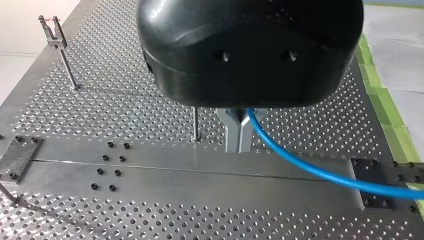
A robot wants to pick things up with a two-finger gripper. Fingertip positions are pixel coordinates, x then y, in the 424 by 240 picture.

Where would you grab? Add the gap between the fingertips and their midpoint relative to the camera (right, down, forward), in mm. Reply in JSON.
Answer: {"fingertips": [[39, 32], [67, 29]], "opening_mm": 49, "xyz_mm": [-301, -179, 571]}

